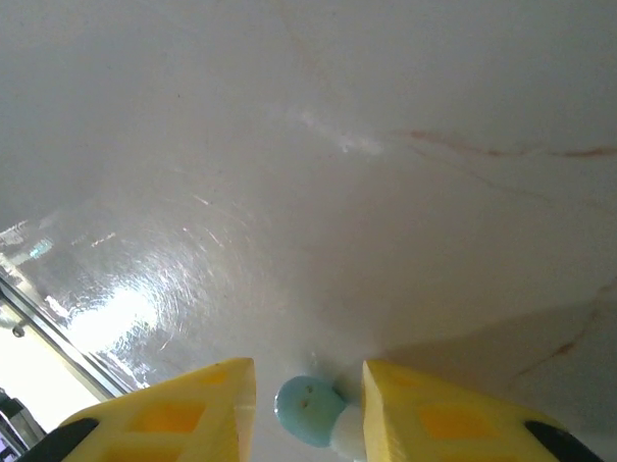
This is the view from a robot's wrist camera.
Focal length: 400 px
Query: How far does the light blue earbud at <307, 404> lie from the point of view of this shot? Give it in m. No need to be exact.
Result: Around 0.09 m
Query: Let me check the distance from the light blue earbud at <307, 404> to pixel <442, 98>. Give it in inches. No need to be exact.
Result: Around 3 in
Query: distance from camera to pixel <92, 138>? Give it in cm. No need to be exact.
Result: Around 12 cm
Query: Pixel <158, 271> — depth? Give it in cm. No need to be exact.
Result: Around 14 cm
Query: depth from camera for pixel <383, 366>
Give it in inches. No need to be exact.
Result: Around 3 in
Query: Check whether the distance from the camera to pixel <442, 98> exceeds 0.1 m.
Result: No
